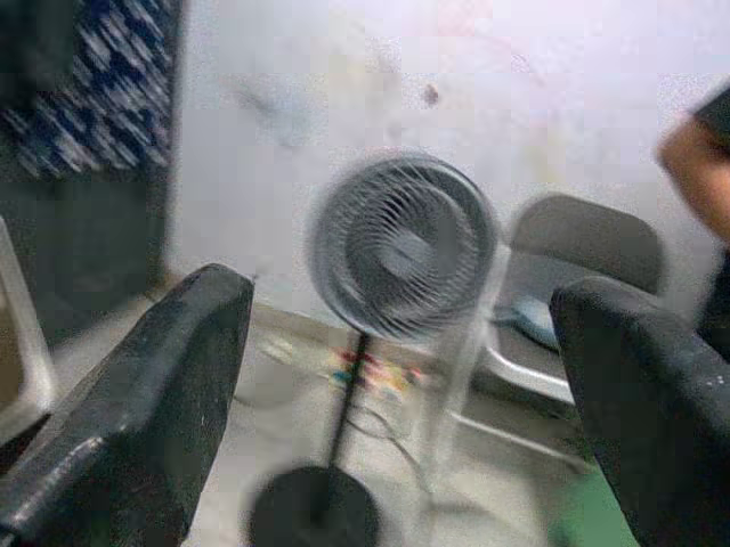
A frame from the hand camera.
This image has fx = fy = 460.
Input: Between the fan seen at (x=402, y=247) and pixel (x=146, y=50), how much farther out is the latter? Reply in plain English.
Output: The depth gap between the fan seen at (x=402, y=247) and the farther pixel (x=146, y=50) is 440 mm.
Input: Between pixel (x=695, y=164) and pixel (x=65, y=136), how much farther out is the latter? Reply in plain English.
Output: The depth gap between pixel (x=695, y=164) and the farther pixel (x=65, y=136) is 210 mm.
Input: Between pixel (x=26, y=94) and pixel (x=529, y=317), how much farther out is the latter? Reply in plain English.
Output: The depth gap between pixel (x=26, y=94) and the farther pixel (x=529, y=317) is 220 mm.
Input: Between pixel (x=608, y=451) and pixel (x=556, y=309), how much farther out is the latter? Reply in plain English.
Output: The depth gap between pixel (x=608, y=451) and the farther pixel (x=556, y=309) is 21 mm.
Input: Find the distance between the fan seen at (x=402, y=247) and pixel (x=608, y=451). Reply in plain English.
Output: Measured in 3D, the distance from the fan seen at (x=402, y=247) to pixel (x=608, y=451) is 542 mm.
